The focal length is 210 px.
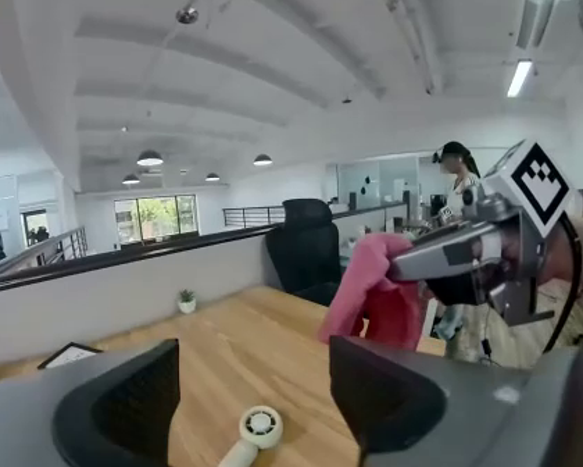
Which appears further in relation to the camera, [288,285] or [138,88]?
[138,88]

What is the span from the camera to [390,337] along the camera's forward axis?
20.8cm

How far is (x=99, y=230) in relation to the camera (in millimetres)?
4384

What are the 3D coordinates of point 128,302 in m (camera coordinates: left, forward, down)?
(0.550, 0.561, 0.237)

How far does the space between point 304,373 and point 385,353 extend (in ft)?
1.547

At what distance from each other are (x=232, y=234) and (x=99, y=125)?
5169mm

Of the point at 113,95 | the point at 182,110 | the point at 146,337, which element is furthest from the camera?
the point at 182,110

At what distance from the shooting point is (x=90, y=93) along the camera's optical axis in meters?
2.261

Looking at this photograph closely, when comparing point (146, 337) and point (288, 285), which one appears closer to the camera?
point (146, 337)

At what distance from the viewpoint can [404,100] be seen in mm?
4323

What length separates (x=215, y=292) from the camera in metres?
0.831

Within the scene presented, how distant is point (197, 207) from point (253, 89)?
381.1 centimetres

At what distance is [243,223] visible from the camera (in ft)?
21.101

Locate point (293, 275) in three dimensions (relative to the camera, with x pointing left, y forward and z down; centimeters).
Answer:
(-1.3, 107.9, 22.0)

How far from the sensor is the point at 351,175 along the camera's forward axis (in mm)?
5789

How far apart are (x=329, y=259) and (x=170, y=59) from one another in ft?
12.622

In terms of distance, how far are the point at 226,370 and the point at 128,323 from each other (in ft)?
1.394

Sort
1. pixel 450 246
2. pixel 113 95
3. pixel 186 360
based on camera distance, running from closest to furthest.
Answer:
pixel 450 246, pixel 186 360, pixel 113 95

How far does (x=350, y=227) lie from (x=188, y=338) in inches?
61.28

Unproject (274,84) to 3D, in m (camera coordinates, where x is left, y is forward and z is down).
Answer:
(0.266, 3.817, -3.085)

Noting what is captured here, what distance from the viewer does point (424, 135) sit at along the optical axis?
4.364 meters

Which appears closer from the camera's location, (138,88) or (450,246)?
(450,246)

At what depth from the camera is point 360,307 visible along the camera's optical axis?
18.7 cm
